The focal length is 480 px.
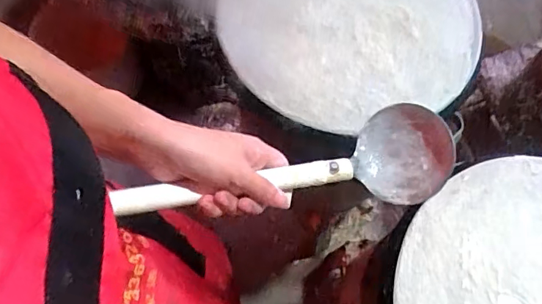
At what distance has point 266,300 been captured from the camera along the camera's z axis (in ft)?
4.612

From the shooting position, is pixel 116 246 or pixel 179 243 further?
pixel 179 243

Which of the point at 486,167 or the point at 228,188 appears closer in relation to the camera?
the point at 228,188

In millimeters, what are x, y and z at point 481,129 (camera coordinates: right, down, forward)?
(482, -51, 1072)

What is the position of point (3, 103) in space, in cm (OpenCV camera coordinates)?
(-15.1, -2.8, 28.9)

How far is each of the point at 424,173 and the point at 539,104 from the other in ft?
1.918

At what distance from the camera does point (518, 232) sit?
568 mm

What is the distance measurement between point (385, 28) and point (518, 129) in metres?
0.470

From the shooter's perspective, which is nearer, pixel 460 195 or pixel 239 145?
pixel 239 145

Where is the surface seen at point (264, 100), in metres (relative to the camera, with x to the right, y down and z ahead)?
(-0.008, -0.069, 0.636)

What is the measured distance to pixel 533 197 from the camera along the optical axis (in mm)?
583

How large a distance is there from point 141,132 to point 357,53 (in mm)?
358

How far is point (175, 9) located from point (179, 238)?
1.561ft

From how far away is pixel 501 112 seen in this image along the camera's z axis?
3.344 feet

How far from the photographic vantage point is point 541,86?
87.3 cm

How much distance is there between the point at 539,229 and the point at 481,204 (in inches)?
2.83

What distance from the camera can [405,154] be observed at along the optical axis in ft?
1.524

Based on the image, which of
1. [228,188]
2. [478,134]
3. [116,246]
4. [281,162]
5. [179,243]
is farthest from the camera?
[478,134]

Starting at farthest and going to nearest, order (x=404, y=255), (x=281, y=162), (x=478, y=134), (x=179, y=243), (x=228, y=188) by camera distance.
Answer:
(x=478, y=134) > (x=179, y=243) > (x=404, y=255) > (x=281, y=162) > (x=228, y=188)

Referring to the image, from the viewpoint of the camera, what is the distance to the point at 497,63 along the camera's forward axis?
3.421 ft

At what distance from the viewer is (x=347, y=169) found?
45.1cm

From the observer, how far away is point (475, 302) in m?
0.537

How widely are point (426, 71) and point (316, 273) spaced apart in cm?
85.3
